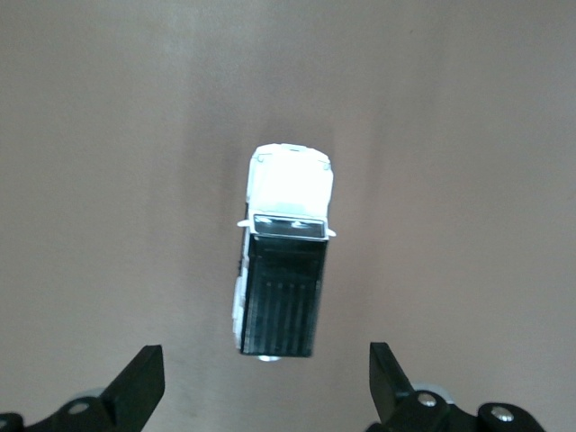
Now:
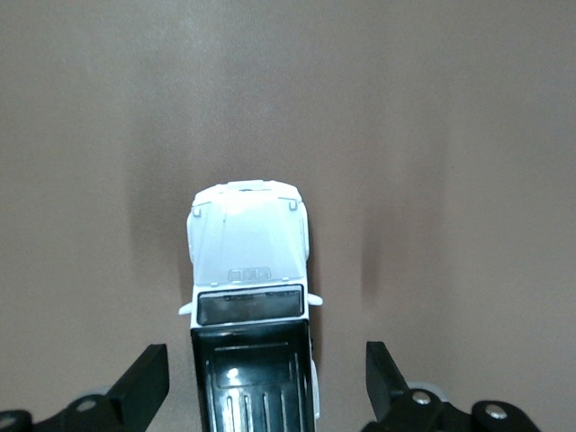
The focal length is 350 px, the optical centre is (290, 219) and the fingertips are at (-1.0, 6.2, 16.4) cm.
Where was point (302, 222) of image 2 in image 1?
[330, 180]
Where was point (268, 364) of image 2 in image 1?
[297, 264]
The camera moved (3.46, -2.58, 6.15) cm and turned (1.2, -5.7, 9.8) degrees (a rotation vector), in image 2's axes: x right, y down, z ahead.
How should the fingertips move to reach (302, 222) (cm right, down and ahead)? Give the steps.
In image 1: (330, 180)
Lens distortion: small
With the camera's turn undone = (330, 180) rotated by (-1.2, 5.7, -9.8) degrees = (359, 178)
Parallax in x = 359 - 302 = 57 px
Pixels from centre = 359 - 290 = 69 px
Depth = (focal length * move right - pixels from centre * move ahead) / parallax = (350 * 3.46 - 69 * 6.15) / 57 = (1211 - 424.35) / 57 = 786.65 / 57 = 13.8 cm
Right of the camera = (x - centre x) * depth / focal length = (302 - 290) * 13.8 / 350 = 0.5 cm
Down from the camera = (y - centre y) * depth / focal length = (222 - 219) * 13.8 / 350 = 0.1 cm
Offset = (right, down, depth) - fingertips = (0.5, 0.1, 13.8) - (-1.0, 6.2, 16.4) = (1.5, -6.1, -2.6) cm
Between the fingers? no
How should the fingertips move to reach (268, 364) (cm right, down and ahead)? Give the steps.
In image 1: (297, 264)
Lens distortion: small
With the camera's turn undone = (297, 264) rotated by (-1.2, 5.7, -9.8) degrees = (340, 267)
Parallax in y = 267 - 364 = -97 px
Pixels from centre = 267 - 219 = 48 px
Depth = (focal length * move down - pixels from centre * move ahead) / parallax = (350 * (-2.58) - 48 * 6.15) / (-97) = (-903 - 295.2) / (-97) = -1198.2 / (-97) = 12.4 cm
Right of the camera = (x - centre x) * depth / focal length = (268 - 290) * 12.4 / 350 = -0.8 cm
Down from the camera = (y - centre y) * depth / focal length = (364 - 219) * 12.4 / 350 = 5.1 cm
Offset = (right, down, depth) - fingertips = (-0.8, 5.1, 12.4) - (-1.0, 6.2, 16.4) = (0.2, -1.1, -4.0) cm
Between the fingers? maybe
